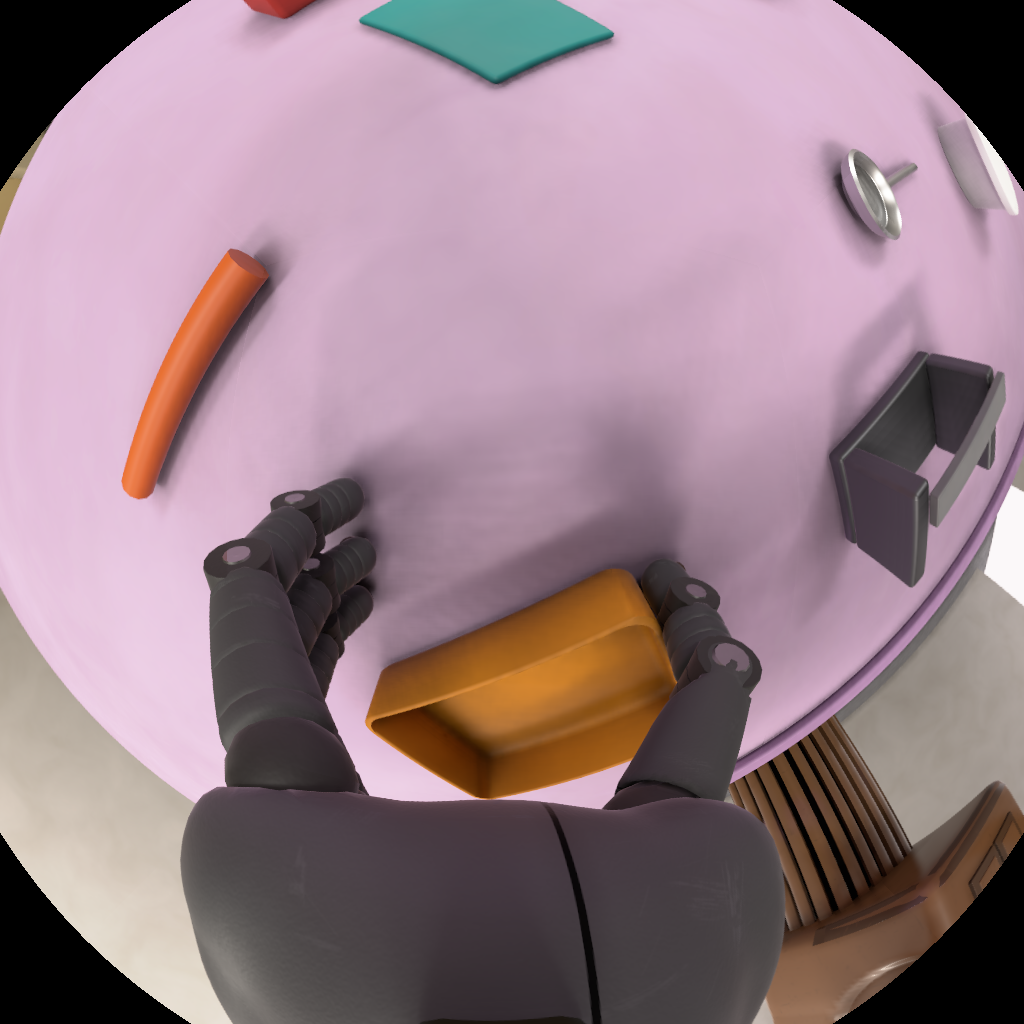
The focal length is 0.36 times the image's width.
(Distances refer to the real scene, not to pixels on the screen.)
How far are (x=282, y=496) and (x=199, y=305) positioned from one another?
77mm

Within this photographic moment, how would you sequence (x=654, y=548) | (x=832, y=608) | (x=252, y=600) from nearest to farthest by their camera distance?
1. (x=252, y=600)
2. (x=654, y=548)
3. (x=832, y=608)

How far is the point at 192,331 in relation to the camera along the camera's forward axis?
80 mm

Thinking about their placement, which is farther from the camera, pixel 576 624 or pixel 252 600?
pixel 576 624

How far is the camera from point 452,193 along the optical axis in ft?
0.28

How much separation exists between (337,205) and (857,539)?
26.9cm

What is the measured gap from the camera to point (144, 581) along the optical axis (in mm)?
145

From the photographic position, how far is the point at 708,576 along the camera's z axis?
0.477 feet

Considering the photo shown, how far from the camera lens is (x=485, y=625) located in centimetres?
15.0

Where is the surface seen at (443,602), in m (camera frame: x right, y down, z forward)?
(-0.028, 0.038, 0.146)

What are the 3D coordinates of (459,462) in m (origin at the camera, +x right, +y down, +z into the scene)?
(-0.018, -0.017, 0.123)

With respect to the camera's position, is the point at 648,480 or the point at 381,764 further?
the point at 381,764

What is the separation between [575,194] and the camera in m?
0.09

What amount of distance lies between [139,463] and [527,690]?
0.21 m

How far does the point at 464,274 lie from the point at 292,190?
0.08 meters

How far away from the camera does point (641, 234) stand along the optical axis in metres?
0.09

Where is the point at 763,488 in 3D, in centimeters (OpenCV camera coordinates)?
(10.7, -1.0, 12.9)

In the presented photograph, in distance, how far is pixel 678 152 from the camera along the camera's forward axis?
76 mm

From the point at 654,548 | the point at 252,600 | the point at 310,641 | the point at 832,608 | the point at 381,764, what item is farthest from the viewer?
the point at 381,764

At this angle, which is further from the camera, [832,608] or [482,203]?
[832,608]

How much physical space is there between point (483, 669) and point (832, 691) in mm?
324

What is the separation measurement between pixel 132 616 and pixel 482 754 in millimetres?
279

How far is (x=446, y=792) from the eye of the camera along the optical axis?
22.6 cm
